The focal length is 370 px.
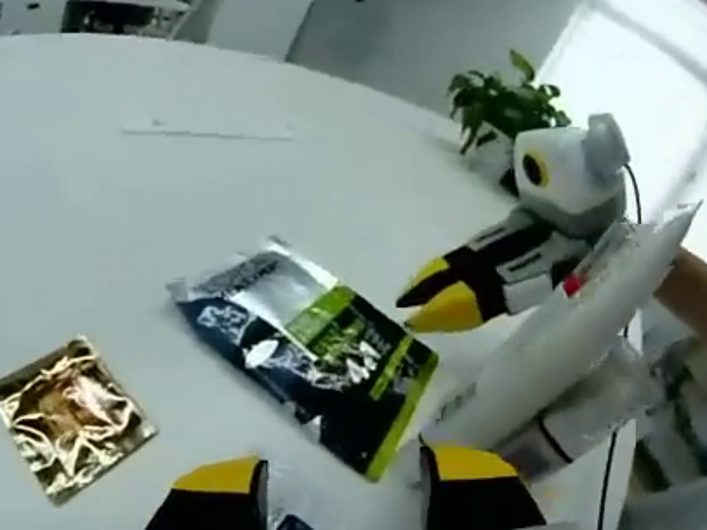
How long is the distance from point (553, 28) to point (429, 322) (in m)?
2.619

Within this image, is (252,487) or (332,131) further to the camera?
(332,131)

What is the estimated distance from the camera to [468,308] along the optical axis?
0.229m

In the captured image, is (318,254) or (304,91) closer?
(318,254)

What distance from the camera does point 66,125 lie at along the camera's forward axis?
27.1cm

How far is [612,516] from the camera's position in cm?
20.9

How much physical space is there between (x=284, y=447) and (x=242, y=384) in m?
0.040

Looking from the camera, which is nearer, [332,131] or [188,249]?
[188,249]

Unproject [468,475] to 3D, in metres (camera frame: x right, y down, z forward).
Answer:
(0.033, 0.058, 0.087)

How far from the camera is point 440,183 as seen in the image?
63.6 cm

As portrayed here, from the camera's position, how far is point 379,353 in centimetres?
24.2

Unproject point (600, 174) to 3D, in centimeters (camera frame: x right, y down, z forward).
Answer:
(15.7, -5.9, 19.1)

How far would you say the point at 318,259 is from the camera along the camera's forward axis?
11.59 inches

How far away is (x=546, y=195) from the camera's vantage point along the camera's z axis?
22.3 cm

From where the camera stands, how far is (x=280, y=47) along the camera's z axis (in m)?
2.541

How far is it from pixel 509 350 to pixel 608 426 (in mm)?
59

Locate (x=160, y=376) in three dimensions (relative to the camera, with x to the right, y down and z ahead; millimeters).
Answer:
(-96, 55, 159)

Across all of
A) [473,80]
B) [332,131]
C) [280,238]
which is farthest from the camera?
[473,80]

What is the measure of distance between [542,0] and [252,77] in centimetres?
238.6

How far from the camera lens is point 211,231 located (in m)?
0.259

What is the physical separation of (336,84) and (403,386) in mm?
970

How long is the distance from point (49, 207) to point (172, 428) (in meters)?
0.185

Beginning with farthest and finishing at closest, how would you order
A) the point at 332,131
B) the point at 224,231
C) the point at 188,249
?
1. the point at 332,131
2. the point at 224,231
3. the point at 188,249
